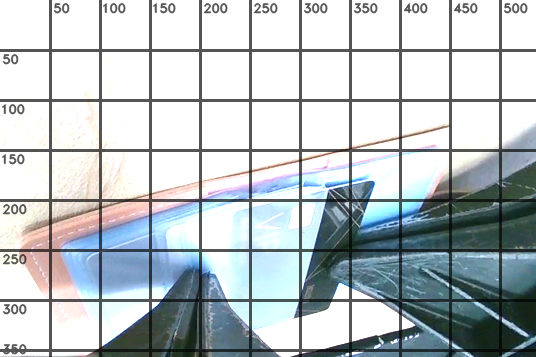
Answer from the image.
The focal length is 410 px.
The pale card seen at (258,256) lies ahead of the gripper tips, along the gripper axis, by 1.0 centimeters.
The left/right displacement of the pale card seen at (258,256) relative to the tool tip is 2.2 centimeters to the right.
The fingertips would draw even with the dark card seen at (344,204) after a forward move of 2.2 centimeters.
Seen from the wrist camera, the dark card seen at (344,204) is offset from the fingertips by 5.4 centimeters to the right.
